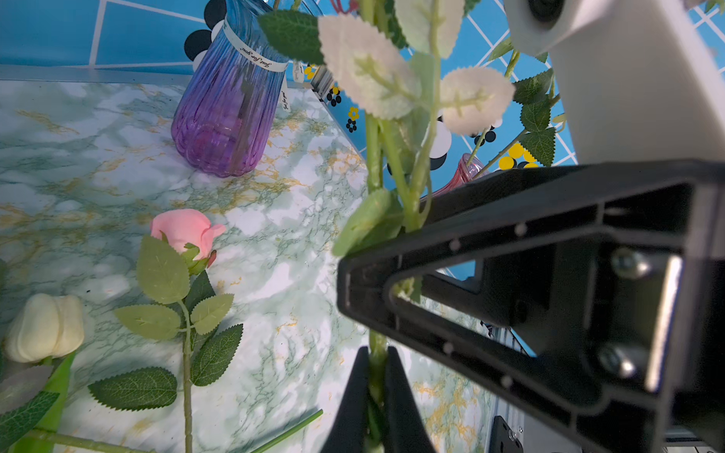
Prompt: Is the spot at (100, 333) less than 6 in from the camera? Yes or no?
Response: No.

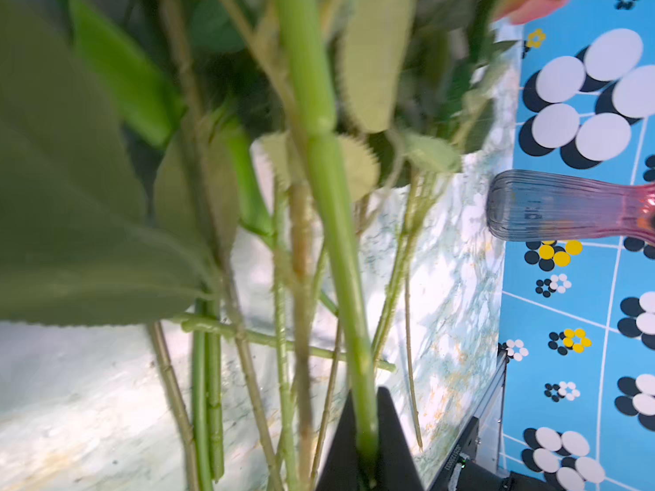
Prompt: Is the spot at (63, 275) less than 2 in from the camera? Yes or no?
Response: No.

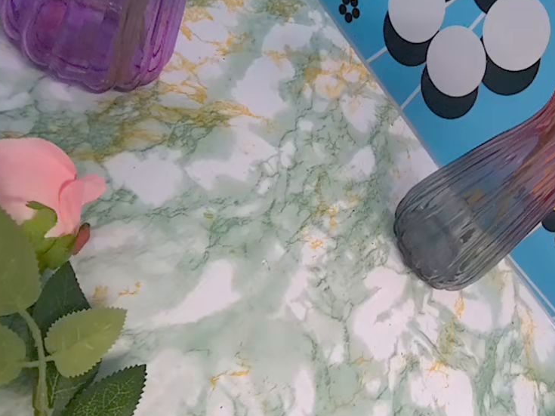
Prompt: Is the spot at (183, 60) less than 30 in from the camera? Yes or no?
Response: Yes.

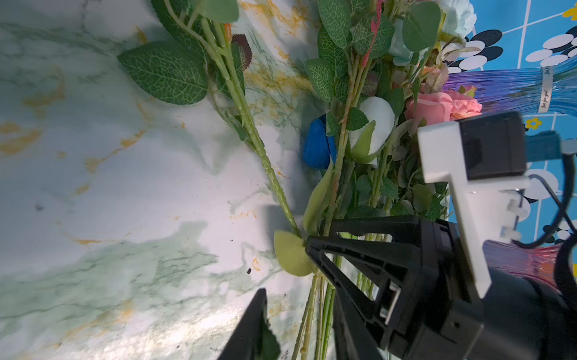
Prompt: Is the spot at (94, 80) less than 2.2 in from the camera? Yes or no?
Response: No.

